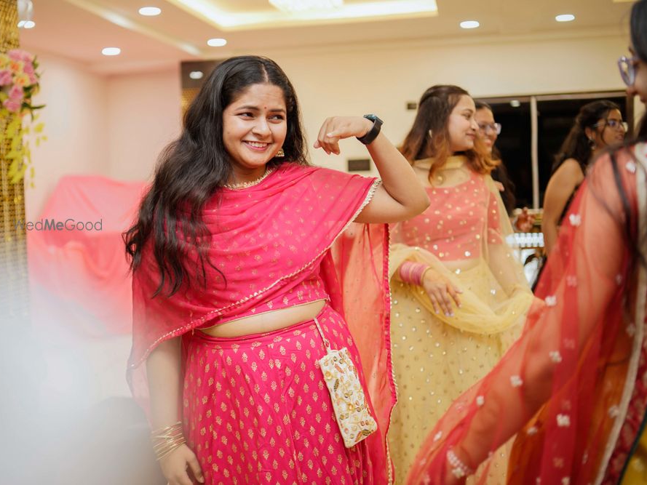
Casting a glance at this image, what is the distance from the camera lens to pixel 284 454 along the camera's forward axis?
1.53 meters

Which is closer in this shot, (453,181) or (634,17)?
(634,17)

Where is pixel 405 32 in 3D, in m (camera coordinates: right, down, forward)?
(0.86, -2.20, 7.46)

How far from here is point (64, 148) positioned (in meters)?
7.95

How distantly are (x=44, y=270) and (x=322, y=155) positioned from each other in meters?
3.47

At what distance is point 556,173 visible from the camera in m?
3.22

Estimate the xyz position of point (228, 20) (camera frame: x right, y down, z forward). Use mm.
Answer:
(-965, -2263, 7271)

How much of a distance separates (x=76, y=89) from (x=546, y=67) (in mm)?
5255

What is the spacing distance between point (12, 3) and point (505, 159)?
5643 millimetres

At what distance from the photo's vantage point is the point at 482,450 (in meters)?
1.02

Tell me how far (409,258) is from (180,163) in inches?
44.7

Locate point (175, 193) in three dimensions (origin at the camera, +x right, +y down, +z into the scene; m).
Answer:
(-0.34, -0.11, 1.62)

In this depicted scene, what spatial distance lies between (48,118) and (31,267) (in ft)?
7.48

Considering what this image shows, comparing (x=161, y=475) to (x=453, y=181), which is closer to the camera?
(x=161, y=475)

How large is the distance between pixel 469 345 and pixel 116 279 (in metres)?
4.41

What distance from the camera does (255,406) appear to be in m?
1.53

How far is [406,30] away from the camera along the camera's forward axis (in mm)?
7385

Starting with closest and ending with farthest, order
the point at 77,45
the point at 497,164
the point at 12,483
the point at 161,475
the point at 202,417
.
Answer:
the point at 202,417 < the point at 161,475 < the point at 12,483 < the point at 497,164 < the point at 77,45

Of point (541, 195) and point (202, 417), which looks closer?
point (202, 417)

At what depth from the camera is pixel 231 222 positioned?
5.21 ft

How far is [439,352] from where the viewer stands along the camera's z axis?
2.67 meters

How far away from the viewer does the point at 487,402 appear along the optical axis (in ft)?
3.37

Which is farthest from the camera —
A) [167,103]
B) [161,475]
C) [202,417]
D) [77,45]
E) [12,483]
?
[167,103]
